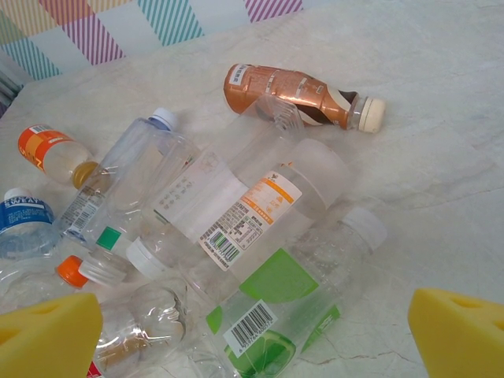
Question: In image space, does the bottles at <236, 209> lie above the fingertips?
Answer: yes

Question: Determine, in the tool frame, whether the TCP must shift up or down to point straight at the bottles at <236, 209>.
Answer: down

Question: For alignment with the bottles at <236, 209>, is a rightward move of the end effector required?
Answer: no

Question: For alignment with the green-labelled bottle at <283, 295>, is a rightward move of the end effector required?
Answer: yes

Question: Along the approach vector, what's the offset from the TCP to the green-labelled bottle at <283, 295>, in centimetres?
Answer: 7.9

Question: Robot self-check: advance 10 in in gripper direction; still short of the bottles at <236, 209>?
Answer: no

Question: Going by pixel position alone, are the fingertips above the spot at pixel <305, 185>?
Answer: no

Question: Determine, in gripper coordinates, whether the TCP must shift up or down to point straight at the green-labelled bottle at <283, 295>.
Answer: down

